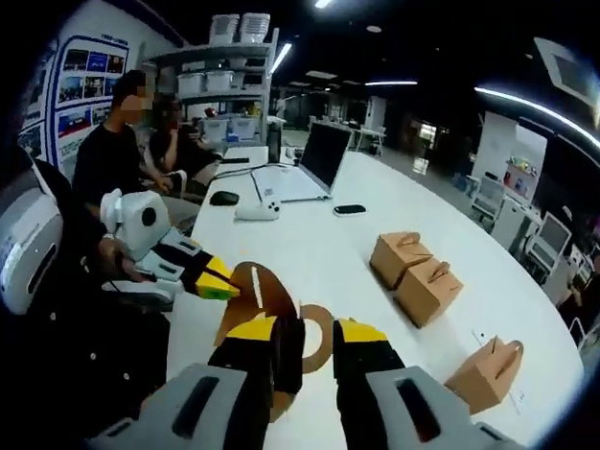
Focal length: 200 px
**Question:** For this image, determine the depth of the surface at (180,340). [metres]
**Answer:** 0.247m

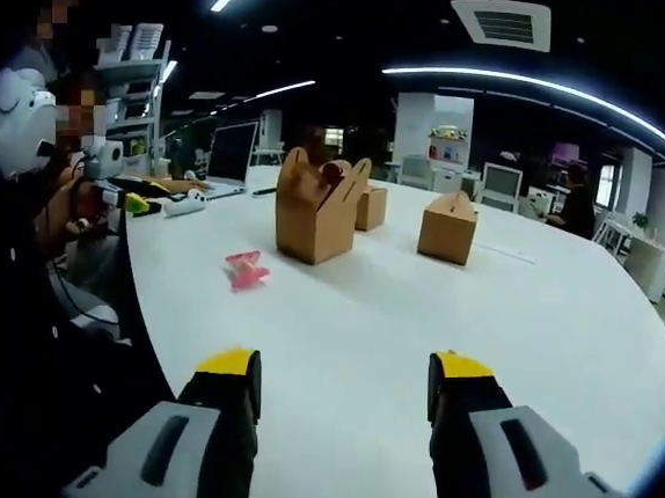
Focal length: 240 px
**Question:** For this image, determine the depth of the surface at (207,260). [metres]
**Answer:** 0.366m

